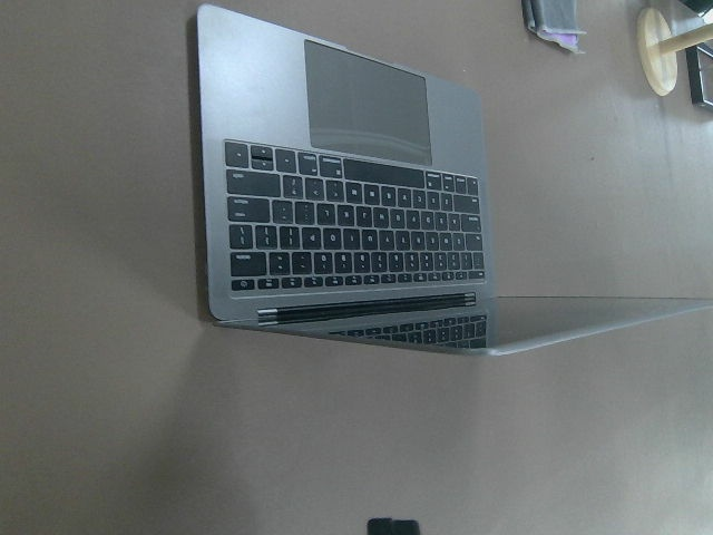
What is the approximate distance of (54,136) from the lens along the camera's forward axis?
11.31 inches

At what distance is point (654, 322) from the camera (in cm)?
80.4

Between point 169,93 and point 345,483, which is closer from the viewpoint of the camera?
point 169,93

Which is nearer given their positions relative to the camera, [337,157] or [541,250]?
[337,157]

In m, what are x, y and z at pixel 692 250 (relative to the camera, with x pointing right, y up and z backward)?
(0.614, 0.037, -0.946)

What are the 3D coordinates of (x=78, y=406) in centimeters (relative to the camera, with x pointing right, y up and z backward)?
(-15.3, -7.4, -28.4)

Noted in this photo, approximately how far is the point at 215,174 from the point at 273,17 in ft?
0.460

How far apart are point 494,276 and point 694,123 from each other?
30.13 inches

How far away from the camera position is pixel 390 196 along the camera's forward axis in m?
0.439

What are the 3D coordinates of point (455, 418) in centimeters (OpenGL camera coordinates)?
(9.1, -13.8, -48.3)

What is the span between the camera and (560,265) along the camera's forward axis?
0.632 meters

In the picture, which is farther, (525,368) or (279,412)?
(525,368)

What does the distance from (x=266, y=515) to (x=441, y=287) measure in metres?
0.238

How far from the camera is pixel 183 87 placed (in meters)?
0.338

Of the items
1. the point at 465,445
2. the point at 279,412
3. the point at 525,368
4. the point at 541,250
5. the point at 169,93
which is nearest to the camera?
the point at 169,93

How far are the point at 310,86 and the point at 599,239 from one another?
0.488m

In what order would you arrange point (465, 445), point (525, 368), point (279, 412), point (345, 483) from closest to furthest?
point (279, 412)
point (345, 483)
point (465, 445)
point (525, 368)

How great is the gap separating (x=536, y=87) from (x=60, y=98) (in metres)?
0.529

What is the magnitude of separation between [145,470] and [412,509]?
234 millimetres

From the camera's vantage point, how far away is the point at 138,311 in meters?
0.308

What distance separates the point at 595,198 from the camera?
2.320ft

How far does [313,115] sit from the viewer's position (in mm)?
395

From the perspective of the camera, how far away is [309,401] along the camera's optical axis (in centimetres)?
38.1
